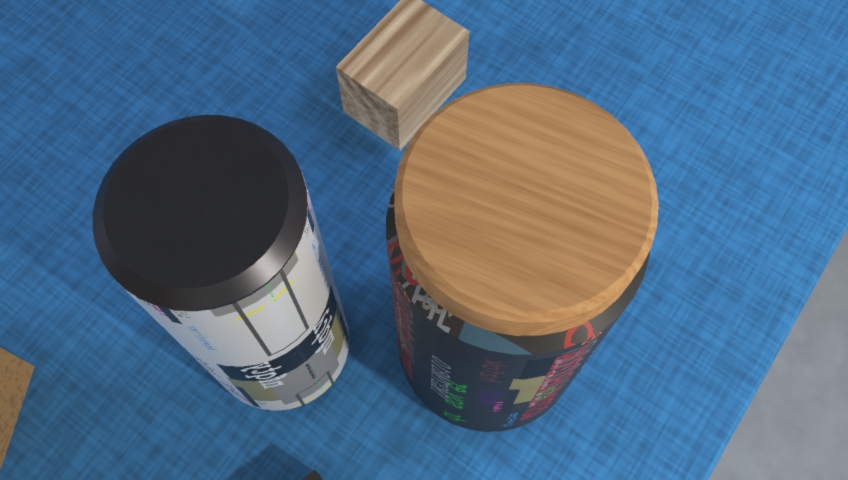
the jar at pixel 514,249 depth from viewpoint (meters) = 0.194
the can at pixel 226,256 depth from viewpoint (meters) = 0.199
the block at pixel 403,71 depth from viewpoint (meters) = 0.336
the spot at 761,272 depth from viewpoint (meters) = 0.340
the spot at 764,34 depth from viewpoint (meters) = 0.384
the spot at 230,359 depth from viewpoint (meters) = 0.243
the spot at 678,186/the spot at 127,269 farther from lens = spot at 678,186
